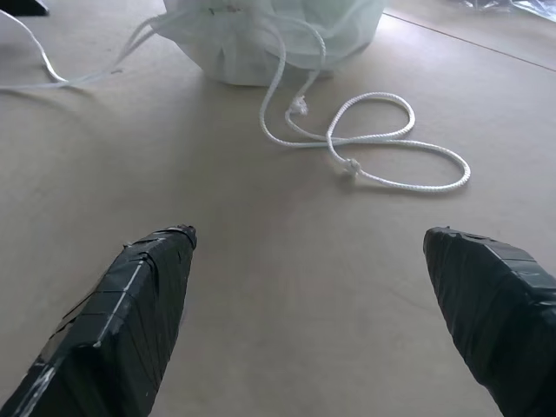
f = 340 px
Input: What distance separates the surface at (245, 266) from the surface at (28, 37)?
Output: About 28.0 cm.
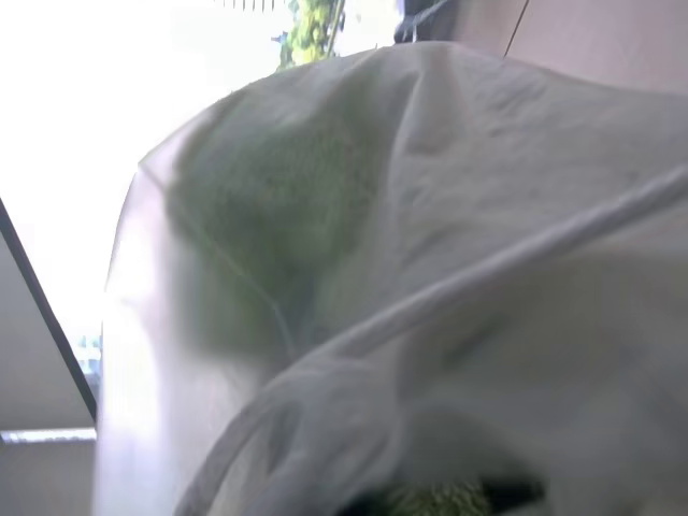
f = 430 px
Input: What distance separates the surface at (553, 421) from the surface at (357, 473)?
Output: About 5.9 cm.
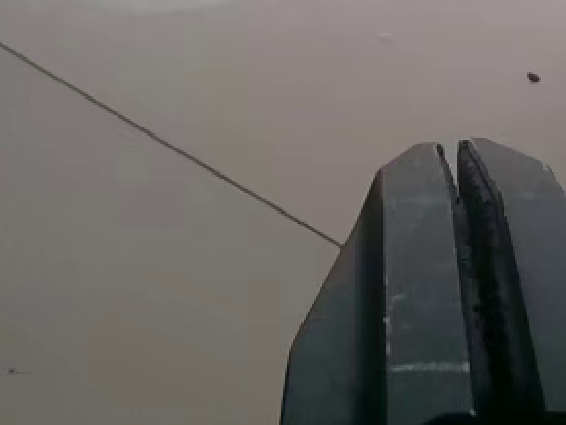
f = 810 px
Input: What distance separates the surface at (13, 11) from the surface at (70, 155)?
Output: About 7.0 cm.
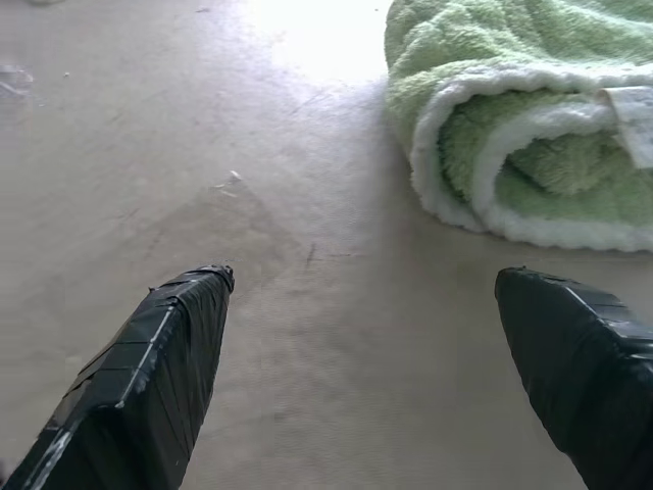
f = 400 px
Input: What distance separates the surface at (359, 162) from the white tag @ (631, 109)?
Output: About 8.1 cm.
